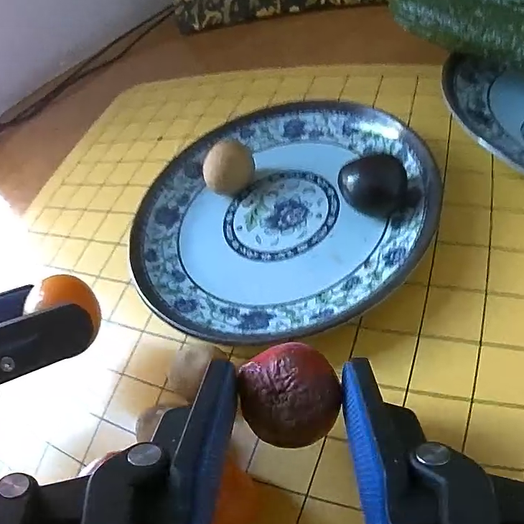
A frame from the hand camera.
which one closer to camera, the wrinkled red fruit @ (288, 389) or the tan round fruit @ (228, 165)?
the wrinkled red fruit
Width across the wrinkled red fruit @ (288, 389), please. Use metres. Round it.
It's about 0.03 m across.
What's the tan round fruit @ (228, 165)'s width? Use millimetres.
That'd be about 26 mm.
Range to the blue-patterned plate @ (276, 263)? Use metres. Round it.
It's roughly 0.19 m from the lens.
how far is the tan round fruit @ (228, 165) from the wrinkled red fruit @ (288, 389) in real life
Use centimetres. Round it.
About 13 cm.
